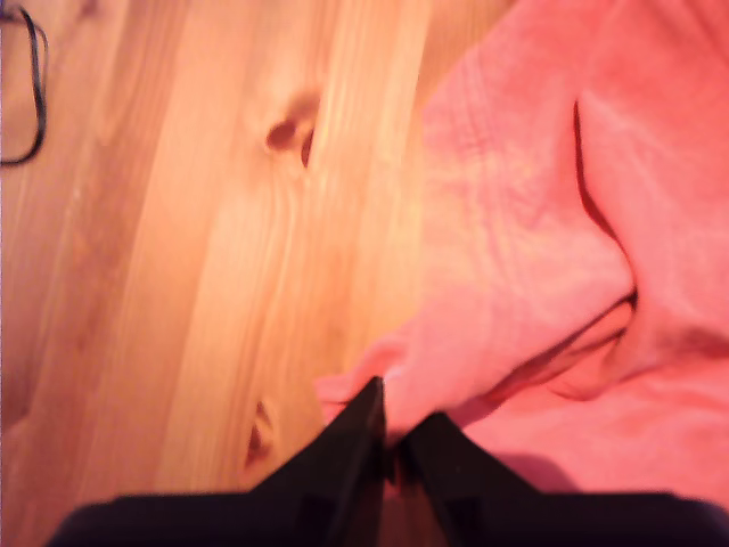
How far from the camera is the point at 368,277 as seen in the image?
230 millimetres

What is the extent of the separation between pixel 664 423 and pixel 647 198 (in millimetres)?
77

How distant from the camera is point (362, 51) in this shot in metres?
0.245

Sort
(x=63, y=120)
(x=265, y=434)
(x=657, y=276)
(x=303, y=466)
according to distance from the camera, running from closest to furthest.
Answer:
1. (x=303, y=466)
2. (x=657, y=276)
3. (x=265, y=434)
4. (x=63, y=120)

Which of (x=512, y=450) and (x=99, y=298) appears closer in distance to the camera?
(x=512, y=450)

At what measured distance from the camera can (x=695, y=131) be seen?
0.612 ft

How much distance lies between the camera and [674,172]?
7.26 inches

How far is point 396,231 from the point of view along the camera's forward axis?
228 mm

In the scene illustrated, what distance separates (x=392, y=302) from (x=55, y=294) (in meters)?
0.205

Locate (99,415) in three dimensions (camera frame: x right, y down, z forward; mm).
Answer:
(-147, 70, 275)

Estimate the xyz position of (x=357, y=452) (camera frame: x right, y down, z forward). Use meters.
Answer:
(-0.004, 0.030, 0.092)

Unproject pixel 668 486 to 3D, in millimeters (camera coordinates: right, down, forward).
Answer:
(96, 67, 171)

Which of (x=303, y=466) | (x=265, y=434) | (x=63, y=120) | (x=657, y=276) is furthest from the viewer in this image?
(x=63, y=120)

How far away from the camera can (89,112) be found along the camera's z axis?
0.305 metres

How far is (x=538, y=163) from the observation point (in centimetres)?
20.1

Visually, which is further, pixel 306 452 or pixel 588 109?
pixel 588 109

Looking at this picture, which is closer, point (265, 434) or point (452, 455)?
point (452, 455)

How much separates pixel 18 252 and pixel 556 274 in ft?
1.017

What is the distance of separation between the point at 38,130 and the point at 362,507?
0.335m

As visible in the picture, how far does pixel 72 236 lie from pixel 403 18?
219mm

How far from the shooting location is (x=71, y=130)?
309mm

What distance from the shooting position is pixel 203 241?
0.868 ft
